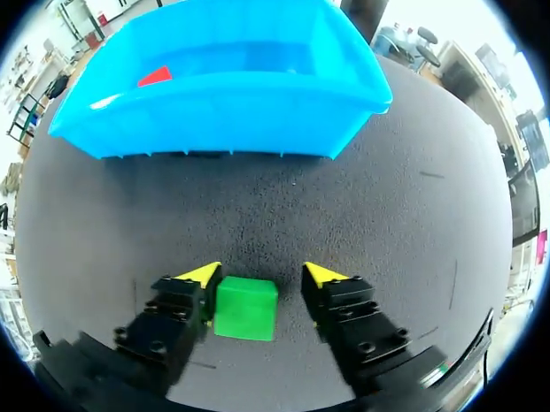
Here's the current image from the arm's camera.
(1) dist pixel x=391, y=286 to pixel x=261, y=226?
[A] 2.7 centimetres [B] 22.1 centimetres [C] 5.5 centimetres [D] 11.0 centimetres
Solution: D
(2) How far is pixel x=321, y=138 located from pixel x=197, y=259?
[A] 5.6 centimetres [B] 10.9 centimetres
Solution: B
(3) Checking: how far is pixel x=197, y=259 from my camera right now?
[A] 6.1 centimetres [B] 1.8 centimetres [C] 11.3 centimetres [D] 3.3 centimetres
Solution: C
